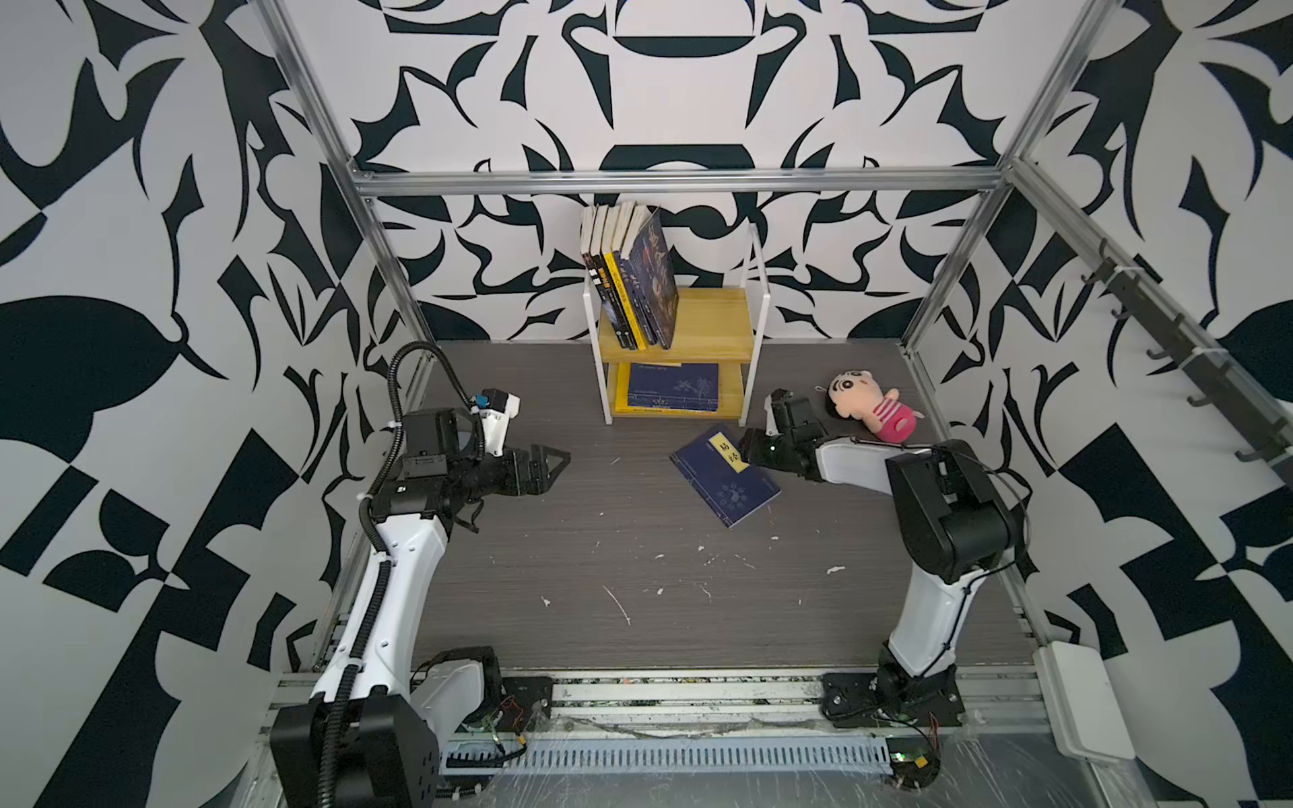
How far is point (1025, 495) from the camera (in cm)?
91.0
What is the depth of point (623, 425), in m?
1.079
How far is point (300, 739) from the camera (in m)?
0.377
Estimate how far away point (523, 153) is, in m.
0.935
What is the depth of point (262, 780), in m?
0.698
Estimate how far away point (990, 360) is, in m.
1.013
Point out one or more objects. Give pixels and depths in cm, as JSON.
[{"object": "black deer antler book", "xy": [617, 305], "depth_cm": 86.0}, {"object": "black book standing on shelf", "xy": [590, 260], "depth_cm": 80.0}, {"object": "yellow cartoon book on shelf", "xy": [623, 403], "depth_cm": 106.3}, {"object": "white power box", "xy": [1085, 712], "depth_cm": 70.4}]
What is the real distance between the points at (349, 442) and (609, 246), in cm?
62.7
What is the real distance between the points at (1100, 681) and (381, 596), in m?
0.956
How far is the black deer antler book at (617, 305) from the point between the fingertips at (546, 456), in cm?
27.7
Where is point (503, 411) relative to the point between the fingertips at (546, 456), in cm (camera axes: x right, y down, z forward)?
-4.5, -7.4, -7.6
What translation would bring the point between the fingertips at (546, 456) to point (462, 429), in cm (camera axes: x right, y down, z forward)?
-8.2, -5.1, -13.5
